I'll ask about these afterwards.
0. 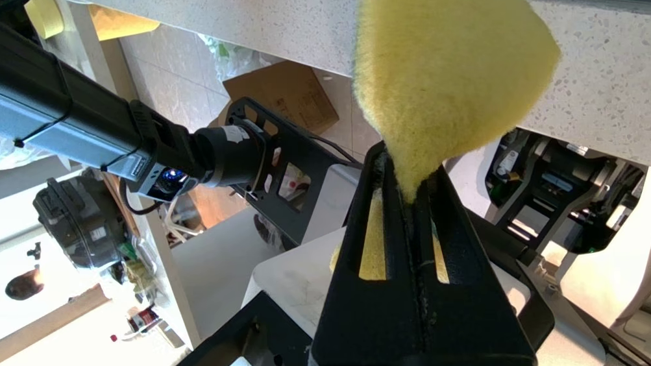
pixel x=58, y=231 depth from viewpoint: 1.39 metres
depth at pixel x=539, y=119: 0.31 metres
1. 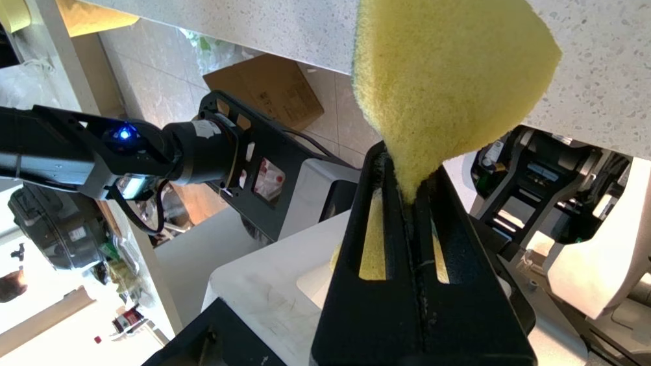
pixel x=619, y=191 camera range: 0.86 metres
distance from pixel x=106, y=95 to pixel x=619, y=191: 3.38 metres
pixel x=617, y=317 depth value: 1.07 metres
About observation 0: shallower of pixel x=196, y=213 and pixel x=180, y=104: Pixel x=180, y=104
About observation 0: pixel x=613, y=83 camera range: 0.26 metres
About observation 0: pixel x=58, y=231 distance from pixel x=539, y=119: 1.48 metres
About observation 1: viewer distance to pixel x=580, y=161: 0.91 metres
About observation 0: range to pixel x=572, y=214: 1.06 metres
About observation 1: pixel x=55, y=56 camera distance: 1.05 metres
